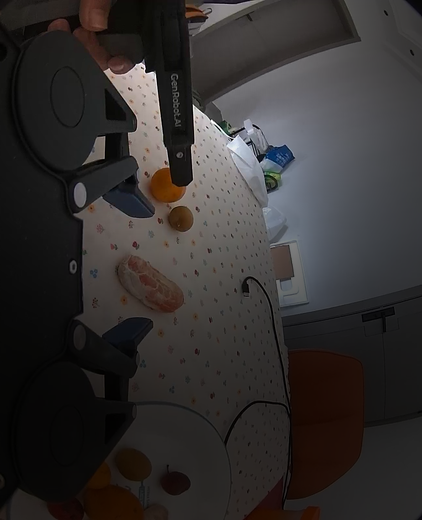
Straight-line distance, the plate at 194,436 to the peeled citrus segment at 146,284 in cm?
13.6 centimeters

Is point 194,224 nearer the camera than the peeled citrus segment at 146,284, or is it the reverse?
the peeled citrus segment at 146,284

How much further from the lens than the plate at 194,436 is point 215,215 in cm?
18.5 centimeters

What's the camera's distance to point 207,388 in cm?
24.3 centimeters

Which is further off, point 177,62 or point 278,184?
point 278,184

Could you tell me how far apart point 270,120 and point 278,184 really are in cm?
77.8 centimeters

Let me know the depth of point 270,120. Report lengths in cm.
203.2 centimeters

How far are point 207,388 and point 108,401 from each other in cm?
20.1 centimeters

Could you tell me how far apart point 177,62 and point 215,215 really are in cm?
26.3 centimeters

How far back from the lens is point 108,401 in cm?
6.6 centimeters

